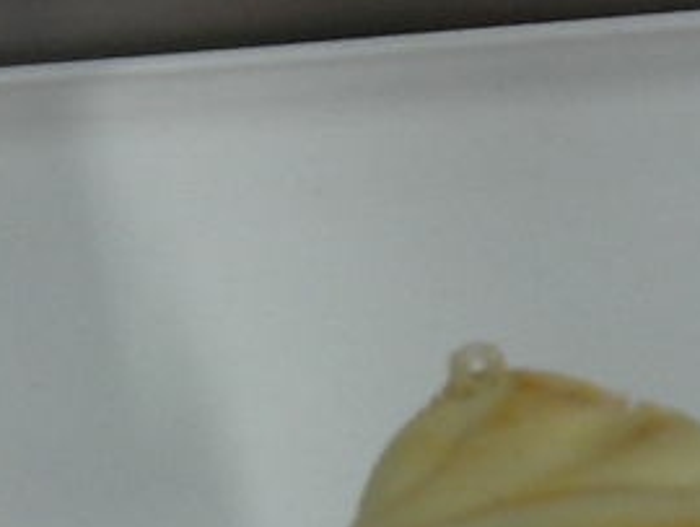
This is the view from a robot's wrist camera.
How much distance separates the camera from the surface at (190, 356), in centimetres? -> 28.3 centimetres
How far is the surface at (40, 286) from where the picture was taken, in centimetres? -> 28.0 centimetres
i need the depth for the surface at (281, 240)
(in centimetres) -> 27.4 centimetres
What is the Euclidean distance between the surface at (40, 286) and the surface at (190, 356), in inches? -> 1.4 inches
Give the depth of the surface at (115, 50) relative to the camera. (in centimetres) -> 26.7 centimetres
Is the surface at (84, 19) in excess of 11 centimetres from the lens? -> yes
